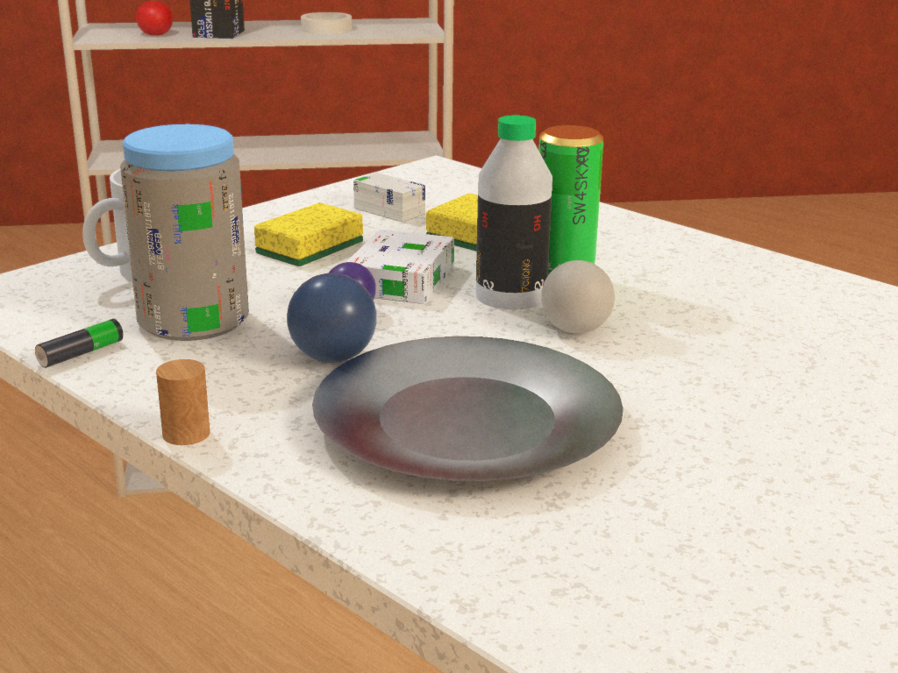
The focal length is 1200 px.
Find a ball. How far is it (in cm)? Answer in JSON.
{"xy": [331, 317], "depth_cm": 86.1}
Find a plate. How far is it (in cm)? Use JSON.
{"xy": [467, 408], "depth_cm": 82.8}
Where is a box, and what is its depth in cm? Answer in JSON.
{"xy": [406, 264], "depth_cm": 101.1}
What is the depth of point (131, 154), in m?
0.882
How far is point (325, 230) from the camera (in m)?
1.094
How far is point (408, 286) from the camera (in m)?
1.002
